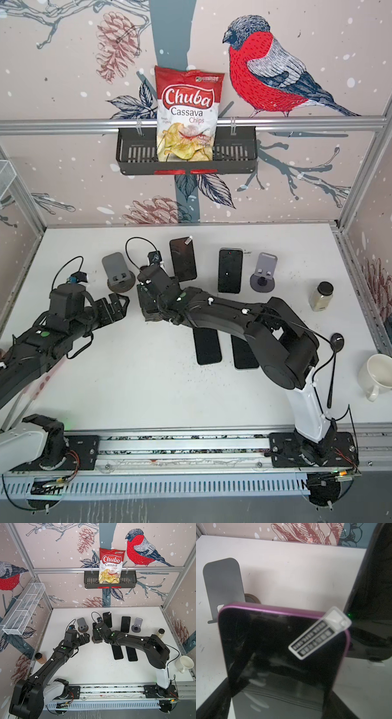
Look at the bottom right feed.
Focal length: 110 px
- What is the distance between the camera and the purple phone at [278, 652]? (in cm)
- 6.3 centimetres
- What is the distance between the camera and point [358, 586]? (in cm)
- 11.3 centimetres
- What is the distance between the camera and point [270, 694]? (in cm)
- 7.7 centimetres
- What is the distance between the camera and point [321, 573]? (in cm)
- 29.8 centimetres
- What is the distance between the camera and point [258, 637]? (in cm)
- 6.0 centimetres
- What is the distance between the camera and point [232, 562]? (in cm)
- 17.0 centimetres
